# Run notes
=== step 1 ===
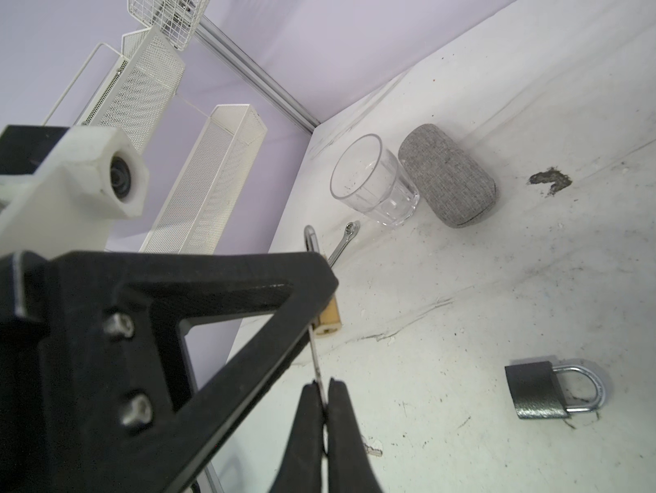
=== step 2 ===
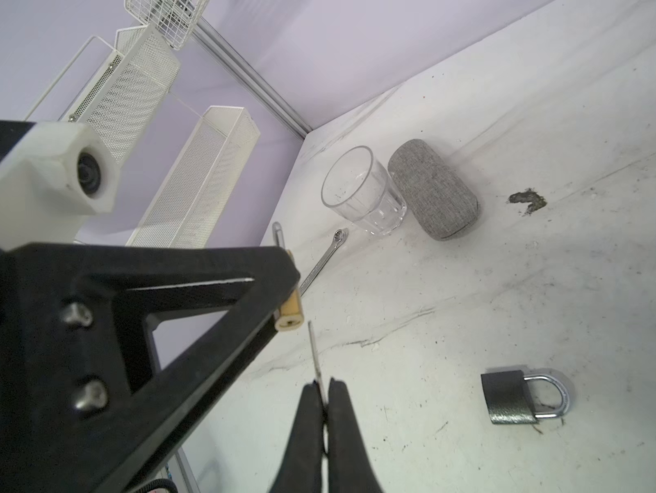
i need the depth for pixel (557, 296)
21.8 centimetres.
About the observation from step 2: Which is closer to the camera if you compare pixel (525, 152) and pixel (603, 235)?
Pixel (603, 235).
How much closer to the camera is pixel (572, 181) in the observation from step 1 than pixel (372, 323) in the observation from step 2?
9.4 centimetres.
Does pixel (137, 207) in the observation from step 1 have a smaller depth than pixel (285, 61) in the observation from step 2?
Yes.
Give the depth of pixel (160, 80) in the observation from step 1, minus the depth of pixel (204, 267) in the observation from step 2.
34.7 centimetres.
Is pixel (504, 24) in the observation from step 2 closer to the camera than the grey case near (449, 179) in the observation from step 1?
No.
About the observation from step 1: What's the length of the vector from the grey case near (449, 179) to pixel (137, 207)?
26.8 centimetres.
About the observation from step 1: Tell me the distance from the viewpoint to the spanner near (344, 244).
42.9 centimetres.
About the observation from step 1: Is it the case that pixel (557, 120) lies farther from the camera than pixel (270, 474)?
No.
